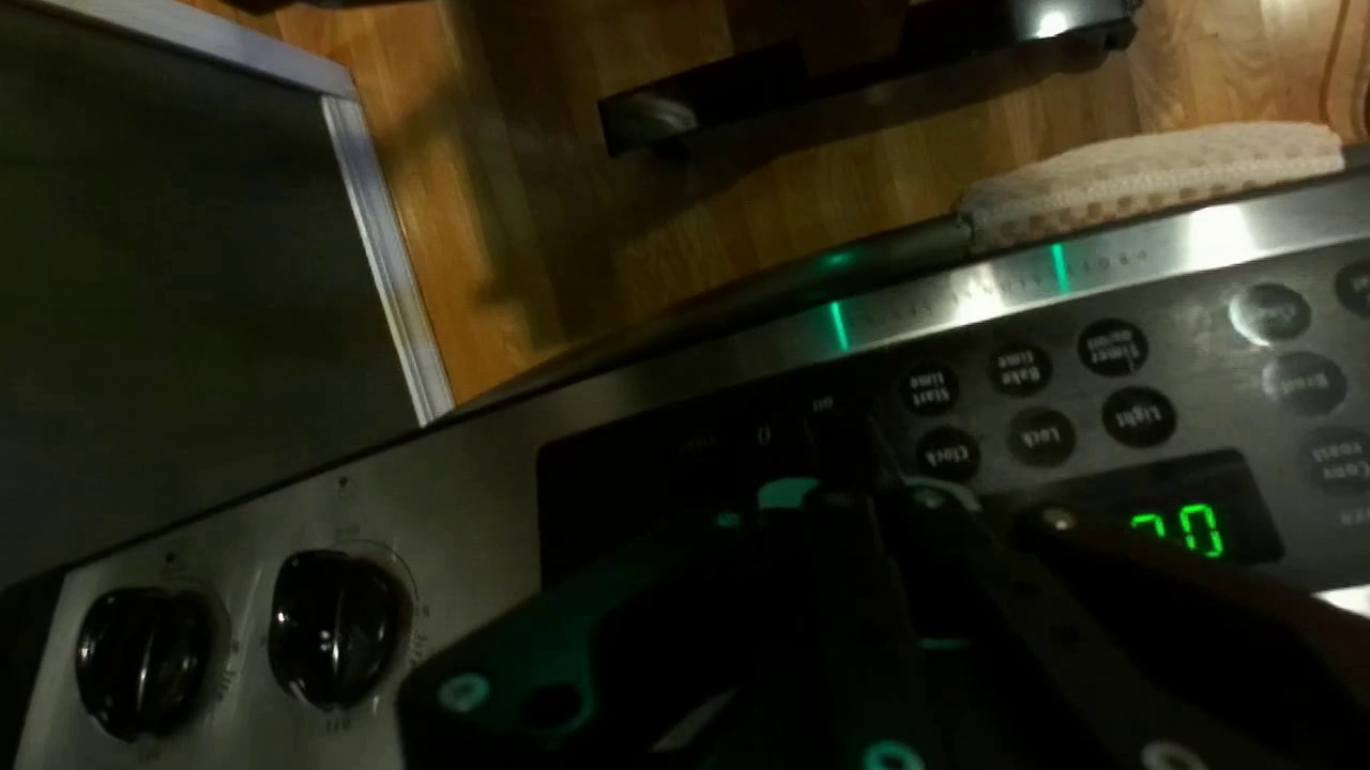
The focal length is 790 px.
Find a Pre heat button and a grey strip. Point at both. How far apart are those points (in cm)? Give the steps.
Pre heat button: at (1110, 345), depth ≈ 22.3 cm
Grey strip: at (378, 222), depth ≈ 113.7 cm
Offset in the image plane ≈ 61.5 cm
Depth offset = 113.7 - 22.3 = 91.4 cm
Straight-line distance = √(offset in the image plane² + depth offset²) = √(61.5² + 91.4²) = 110.2 cm
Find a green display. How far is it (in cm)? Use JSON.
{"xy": [1196, 525], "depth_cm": 20.1}
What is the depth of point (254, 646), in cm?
27.3
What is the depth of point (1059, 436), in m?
0.219
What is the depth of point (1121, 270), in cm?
23.0
